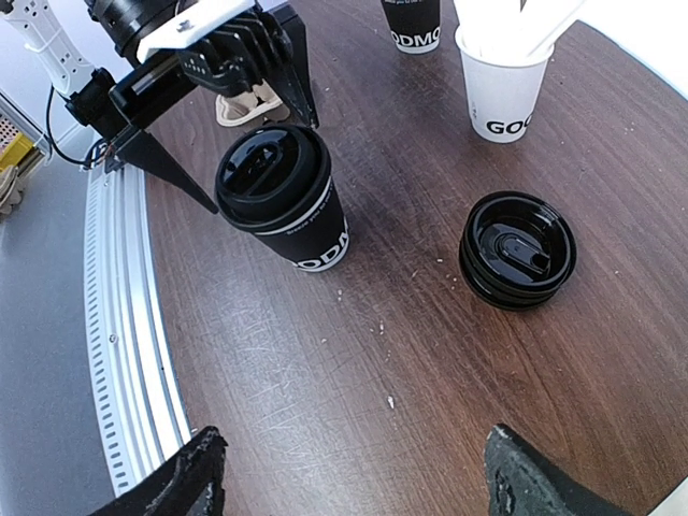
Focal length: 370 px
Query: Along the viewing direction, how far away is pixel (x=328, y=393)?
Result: 0.281 m
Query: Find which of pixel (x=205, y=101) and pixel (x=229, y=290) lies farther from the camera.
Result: pixel (x=205, y=101)
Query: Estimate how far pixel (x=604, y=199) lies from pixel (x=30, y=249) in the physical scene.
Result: 0.860 m
